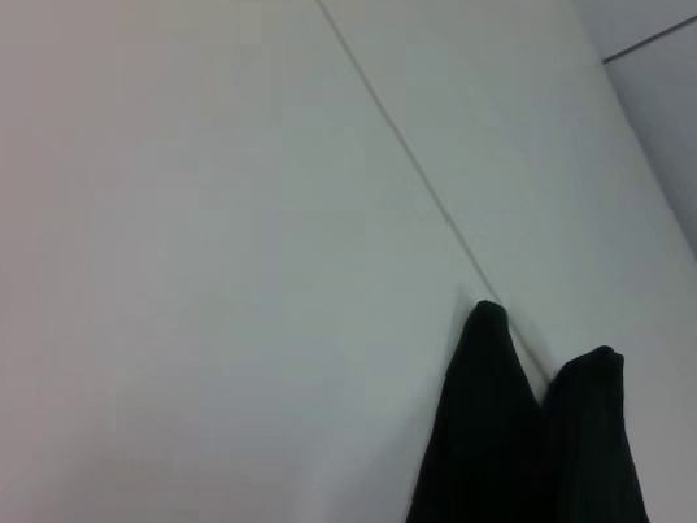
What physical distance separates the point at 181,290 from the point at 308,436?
0.05 m

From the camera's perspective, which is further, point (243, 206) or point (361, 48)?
point (361, 48)

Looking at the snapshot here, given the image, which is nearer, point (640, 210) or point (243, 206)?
point (243, 206)

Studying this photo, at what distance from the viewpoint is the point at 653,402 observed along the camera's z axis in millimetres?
510

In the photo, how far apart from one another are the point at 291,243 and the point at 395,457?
0.225 feet

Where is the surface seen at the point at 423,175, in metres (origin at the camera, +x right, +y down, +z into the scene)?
(0.031, -0.035, 0.322)

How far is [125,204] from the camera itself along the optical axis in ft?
0.57

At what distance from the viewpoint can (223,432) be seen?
17.3cm

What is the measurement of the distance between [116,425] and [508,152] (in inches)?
12.86

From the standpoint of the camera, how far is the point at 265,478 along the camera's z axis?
178 mm

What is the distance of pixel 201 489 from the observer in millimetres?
161

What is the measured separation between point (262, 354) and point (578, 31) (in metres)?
0.70

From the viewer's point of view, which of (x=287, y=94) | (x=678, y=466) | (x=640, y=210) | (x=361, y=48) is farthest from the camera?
(x=640, y=210)

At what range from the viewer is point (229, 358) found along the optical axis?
18.3 centimetres

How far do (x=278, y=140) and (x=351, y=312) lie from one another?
0.06m

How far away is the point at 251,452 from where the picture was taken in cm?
17.8

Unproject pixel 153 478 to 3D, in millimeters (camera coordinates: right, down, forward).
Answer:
(-37, 42, 152)

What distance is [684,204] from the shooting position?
2.968ft

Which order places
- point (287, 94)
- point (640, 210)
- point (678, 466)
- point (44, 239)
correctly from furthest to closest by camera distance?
point (640, 210), point (678, 466), point (287, 94), point (44, 239)

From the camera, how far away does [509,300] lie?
35.2 centimetres

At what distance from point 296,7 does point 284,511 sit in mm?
177

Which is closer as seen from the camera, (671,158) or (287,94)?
(287,94)

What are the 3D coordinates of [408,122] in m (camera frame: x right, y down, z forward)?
(0.025, -0.057, 0.327)
